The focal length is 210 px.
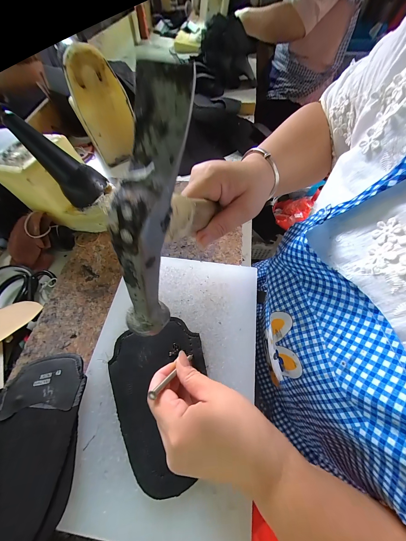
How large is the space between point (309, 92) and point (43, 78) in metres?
1.051

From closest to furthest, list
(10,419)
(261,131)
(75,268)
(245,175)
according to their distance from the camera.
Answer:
(245,175), (10,419), (75,268), (261,131)

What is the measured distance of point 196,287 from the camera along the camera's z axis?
296 mm

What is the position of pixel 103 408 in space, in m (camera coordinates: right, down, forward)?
(-0.106, 0.148, 0.221)

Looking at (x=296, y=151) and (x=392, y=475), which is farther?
(x=296, y=151)

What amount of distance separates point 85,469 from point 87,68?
25.76 inches

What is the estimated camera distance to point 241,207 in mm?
195

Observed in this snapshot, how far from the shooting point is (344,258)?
0.172 metres

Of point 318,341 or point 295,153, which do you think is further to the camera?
point 295,153

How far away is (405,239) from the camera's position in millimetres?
142

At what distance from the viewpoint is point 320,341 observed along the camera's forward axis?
0.171 metres

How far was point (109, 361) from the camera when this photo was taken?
0.242 metres

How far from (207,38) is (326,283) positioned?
887 millimetres

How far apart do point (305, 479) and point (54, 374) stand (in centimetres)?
26.8

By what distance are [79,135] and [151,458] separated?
0.814m

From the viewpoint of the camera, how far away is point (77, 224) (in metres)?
0.389

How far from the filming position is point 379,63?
198 mm

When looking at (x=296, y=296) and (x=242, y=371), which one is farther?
(x=242, y=371)

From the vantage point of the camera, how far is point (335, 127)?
252 mm

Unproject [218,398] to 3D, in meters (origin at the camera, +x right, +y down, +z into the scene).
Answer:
(0.012, 0.102, 0.165)

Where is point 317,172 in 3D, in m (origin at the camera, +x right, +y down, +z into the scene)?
(0.151, -0.129, 0.287)

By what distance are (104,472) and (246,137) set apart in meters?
0.764

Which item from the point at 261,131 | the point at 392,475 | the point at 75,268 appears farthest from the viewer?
the point at 261,131
